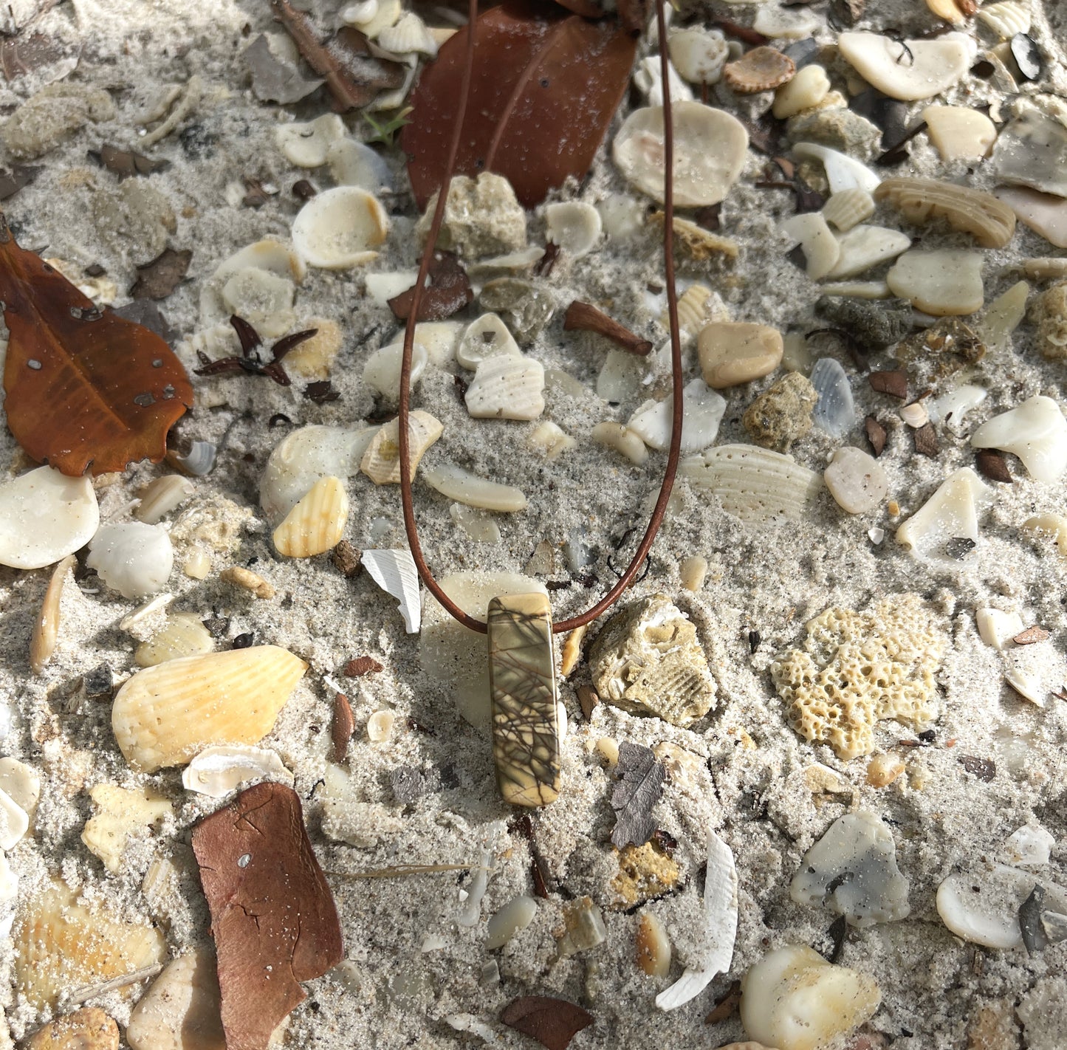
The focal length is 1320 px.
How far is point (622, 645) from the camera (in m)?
0.239
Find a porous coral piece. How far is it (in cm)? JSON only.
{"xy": [862, 673], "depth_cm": 23.7}
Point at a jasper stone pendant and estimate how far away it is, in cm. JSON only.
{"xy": [523, 699], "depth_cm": 22.8}
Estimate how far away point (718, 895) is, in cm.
22.1
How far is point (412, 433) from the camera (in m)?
0.256
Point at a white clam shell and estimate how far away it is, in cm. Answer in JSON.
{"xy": [692, 153], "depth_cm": 28.8}
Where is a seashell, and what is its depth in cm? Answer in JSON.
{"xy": [201, 704], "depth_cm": 22.8}
